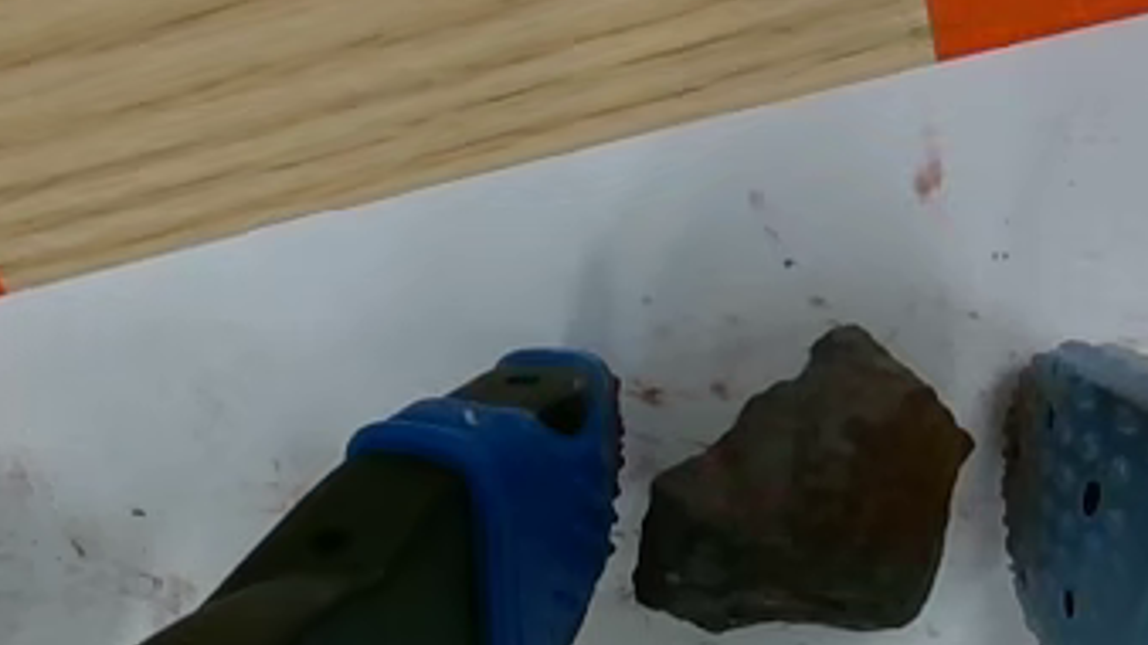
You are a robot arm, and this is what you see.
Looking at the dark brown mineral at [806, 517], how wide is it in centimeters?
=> 3.2 cm
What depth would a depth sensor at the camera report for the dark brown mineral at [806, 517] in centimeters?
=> 12.5 cm or so.
